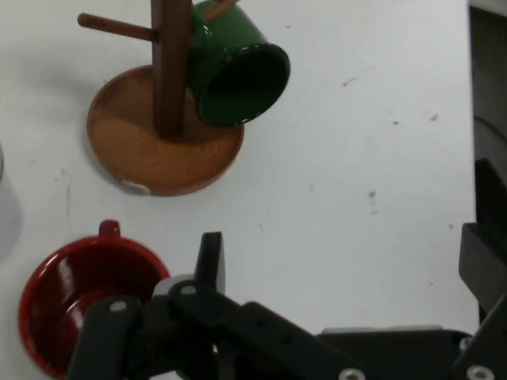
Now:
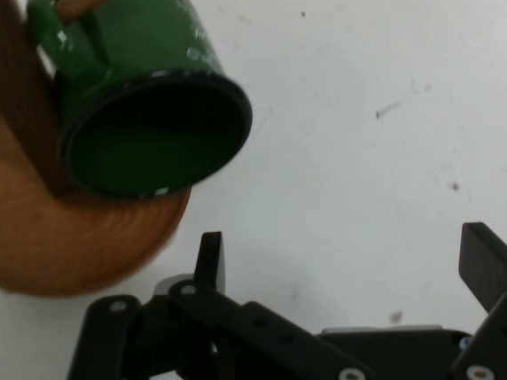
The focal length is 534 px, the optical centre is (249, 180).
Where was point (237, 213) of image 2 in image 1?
[270, 145]
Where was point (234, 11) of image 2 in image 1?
hidden
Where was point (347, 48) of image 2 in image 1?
[320, 45]
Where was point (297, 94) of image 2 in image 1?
[293, 74]
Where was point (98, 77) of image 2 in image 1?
[221, 50]
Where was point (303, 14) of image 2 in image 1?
[288, 26]
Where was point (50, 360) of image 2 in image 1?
[175, 231]
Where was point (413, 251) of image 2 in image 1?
[376, 159]
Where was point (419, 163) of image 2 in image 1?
[373, 111]
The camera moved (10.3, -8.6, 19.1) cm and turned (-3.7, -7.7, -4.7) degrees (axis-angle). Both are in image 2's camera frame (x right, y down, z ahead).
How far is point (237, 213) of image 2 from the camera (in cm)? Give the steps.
In image 1: (270, 145)
Lens distortion: small
Without the rotation = (270, 145) rotated by (3.7, 7.7, 4.7) degrees = (347, 114)
Disparity in x = 347 - 237 = 110 px
Pixels from centre = 347 - 249 = 98 px
Depth = (focal length * move right - pixels from centre * move ahead) / disparity = (534 * 10.3 - 98 * 19.1) / 110 = (5500.2 - 1871.8) / 110 = 3628.4 / 110 = 33.0 cm
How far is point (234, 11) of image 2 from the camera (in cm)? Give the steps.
In image 1: hidden, so can't triangulate
Depth ~ 40.5 cm
